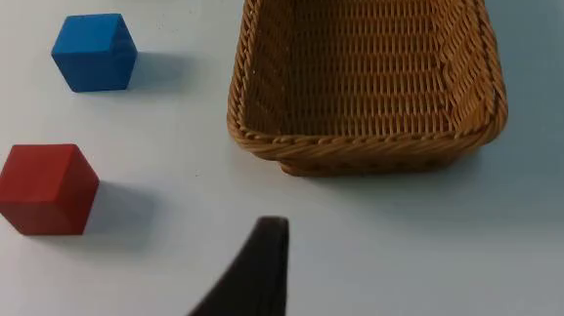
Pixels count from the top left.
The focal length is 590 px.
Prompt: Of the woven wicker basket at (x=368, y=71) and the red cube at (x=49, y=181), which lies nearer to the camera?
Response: red cube

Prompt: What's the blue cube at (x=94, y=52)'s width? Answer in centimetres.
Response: 7.5

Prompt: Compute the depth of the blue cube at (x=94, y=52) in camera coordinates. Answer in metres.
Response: 0.507

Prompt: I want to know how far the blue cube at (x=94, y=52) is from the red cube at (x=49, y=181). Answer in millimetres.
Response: 130

